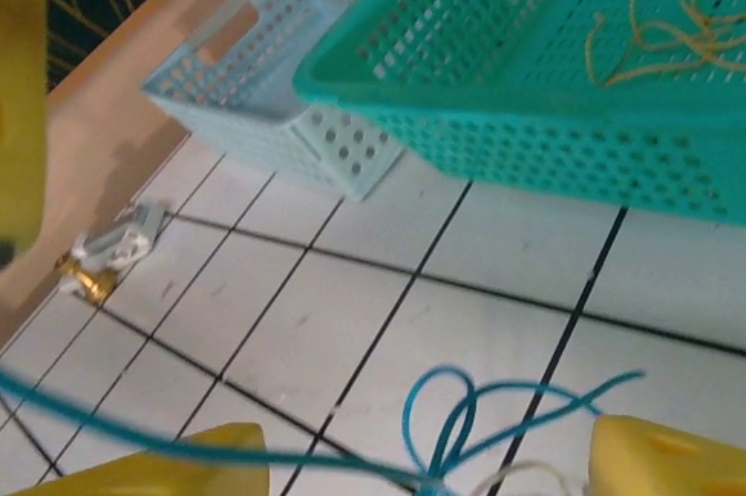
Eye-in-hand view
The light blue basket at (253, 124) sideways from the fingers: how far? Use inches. 4.2 inches left.
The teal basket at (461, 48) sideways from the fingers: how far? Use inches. 1.1 inches right.
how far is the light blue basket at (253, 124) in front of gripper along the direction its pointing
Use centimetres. 31.3 centimetres.
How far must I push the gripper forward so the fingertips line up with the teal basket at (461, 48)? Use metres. 0.327 metres.
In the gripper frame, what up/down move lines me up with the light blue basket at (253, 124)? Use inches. 1.6 inches down.
